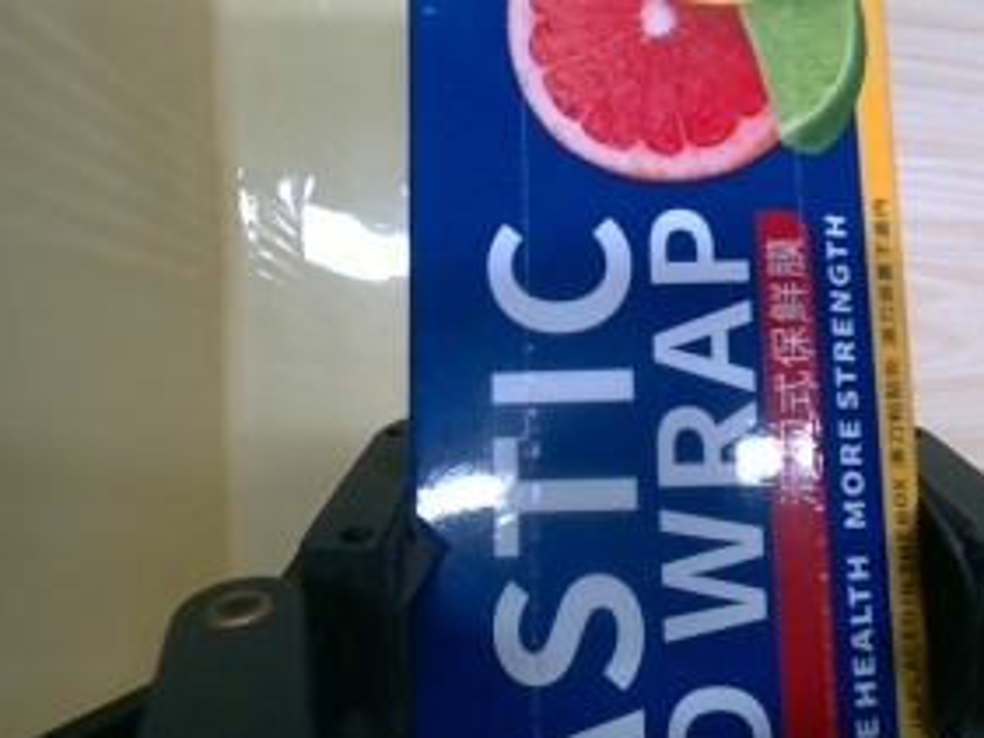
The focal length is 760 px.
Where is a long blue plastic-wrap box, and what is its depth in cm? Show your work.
Position in the image: (653, 456)
Endpoints: (412, 421), (909, 418)
Span in the image = sqrt((909 - 412)**2 + (421 - 418)**2) = 497 px
Physical span ~ 5.4 cm
Depth = focal length * physical span / span in the image = 760 * 5.4 / 497 = 8.3 cm
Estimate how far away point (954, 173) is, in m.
0.320
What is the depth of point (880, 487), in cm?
8.1
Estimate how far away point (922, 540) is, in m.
0.081
